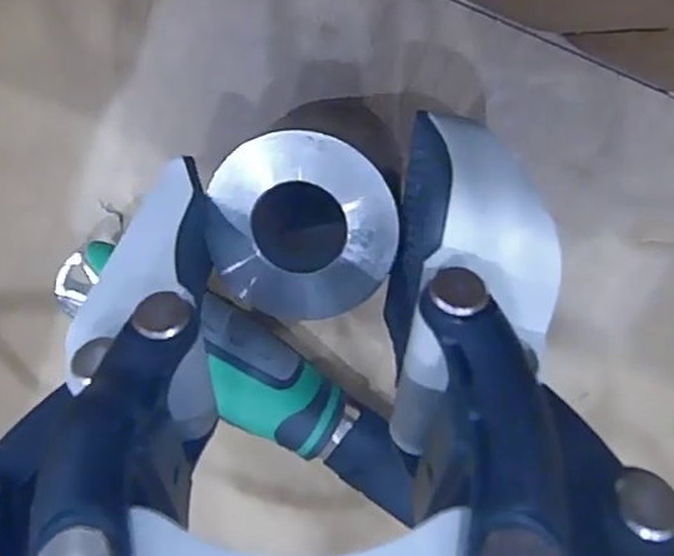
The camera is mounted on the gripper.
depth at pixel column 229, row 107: 163 millimeters
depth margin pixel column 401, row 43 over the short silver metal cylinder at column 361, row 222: 39 millimeters
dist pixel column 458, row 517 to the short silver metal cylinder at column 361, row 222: 52 millimeters
